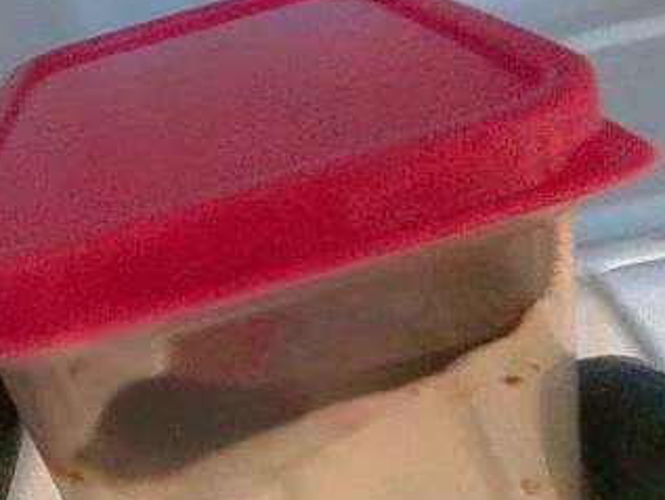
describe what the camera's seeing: A close-up of a see-through container with a red lid, holding something creamy beige, against a pale background with dark shapes at the lower edges.
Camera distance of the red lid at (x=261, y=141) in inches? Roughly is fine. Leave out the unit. 3
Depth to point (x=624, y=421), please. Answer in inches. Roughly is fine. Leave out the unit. 3
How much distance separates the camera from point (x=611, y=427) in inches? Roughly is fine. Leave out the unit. 3
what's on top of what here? red lid on the see-through container
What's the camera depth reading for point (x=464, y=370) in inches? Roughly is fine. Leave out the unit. 3
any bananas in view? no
